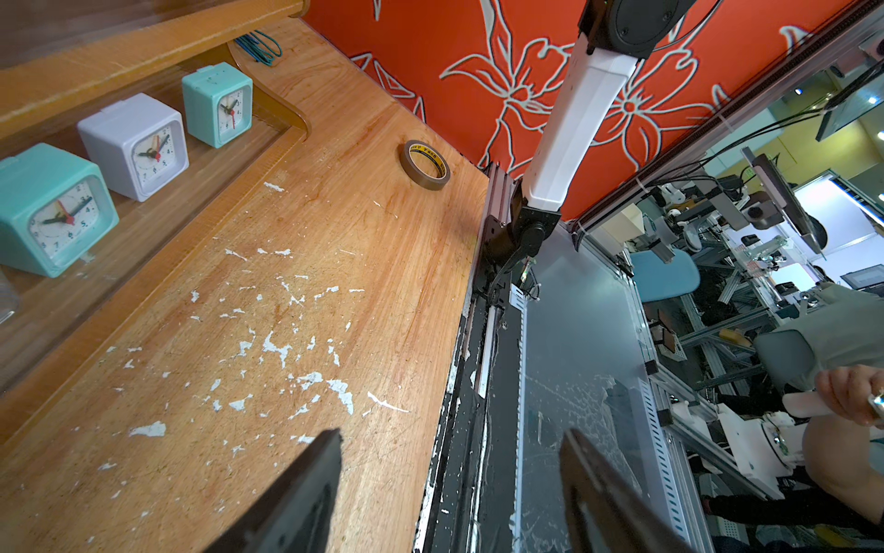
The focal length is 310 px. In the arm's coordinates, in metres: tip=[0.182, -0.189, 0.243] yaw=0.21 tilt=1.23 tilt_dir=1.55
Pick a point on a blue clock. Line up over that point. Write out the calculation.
Blue clock: at (216, 87)
Spot straight below the gripper: (286, 503)
Gap right in the picture ≈ -0.175 m
Gap up in the picture ≈ 0.295 m
Picture right, in the arm's axes = (cos(yaw), sin(yaw)) = (cos(0.21), sin(0.21)) = (0.978, 0.208)
Picture up, in the arm's axes = (-sin(yaw), cos(yaw)) = (-0.208, 0.978)
Move = gap right × picture right + gap up × picture up = -0.175 × (0.978, 0.208) + 0.295 × (-0.208, 0.978) = (-0.233, 0.252) m
New position = tip + move = (0.182, -0.189) + (-0.233, 0.252) = (-0.051, 0.063) m
Distance to move = √((-0.233)² + 0.252²) = 0.343 m
Lined up to begin with (within 0.02 m)? 0.343 ≥ 0.02, so no
